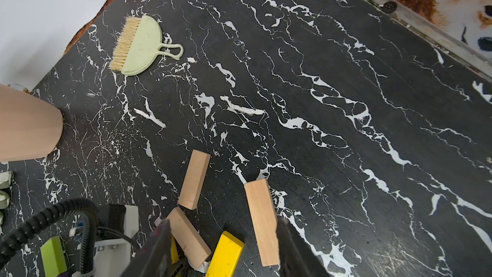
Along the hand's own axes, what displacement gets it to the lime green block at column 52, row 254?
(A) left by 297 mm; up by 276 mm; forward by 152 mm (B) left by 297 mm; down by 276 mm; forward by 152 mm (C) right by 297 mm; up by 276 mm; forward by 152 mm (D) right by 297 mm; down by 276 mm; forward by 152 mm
B
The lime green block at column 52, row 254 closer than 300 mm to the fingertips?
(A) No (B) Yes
A
